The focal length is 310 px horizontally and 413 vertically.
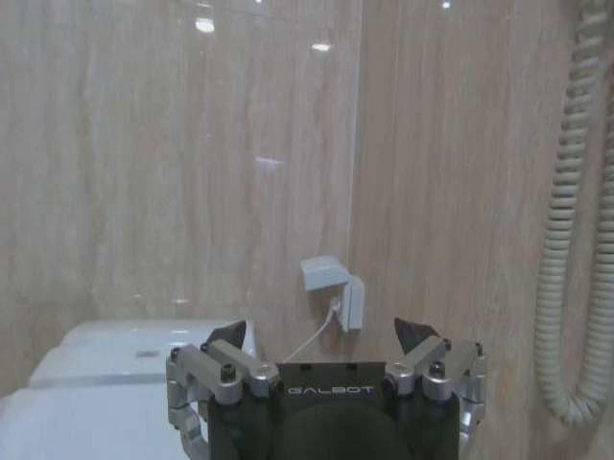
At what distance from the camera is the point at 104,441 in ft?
1.572

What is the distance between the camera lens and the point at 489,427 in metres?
0.395

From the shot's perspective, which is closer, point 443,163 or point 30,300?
point 443,163

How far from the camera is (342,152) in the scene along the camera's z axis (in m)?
0.930

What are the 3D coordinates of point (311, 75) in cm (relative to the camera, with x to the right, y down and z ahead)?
(0.3, -34.7, 89.2)

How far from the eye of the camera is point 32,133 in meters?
0.771

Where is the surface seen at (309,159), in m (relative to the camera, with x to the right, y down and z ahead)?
(-0.002, -0.163, 0.890)

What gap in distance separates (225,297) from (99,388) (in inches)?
14.13

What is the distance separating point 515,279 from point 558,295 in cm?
7.8

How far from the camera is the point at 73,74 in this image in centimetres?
75.5

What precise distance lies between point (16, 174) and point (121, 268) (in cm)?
30.8

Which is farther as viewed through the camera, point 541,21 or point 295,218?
point 295,218

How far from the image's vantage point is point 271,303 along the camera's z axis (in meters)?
0.896

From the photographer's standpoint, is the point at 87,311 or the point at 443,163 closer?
the point at 443,163

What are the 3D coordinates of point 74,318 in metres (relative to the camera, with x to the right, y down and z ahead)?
(-0.621, 0.167, 0.801)

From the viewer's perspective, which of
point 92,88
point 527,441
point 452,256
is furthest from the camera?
point 92,88

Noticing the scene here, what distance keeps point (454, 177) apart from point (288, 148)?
0.490 metres

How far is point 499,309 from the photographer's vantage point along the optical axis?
0.392 metres

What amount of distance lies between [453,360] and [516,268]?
26.2 cm

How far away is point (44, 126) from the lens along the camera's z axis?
30.14 inches

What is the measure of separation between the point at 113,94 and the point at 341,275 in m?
0.670

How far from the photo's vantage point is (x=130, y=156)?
0.792m

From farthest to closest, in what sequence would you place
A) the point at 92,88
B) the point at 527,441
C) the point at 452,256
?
the point at 92,88 > the point at 452,256 > the point at 527,441
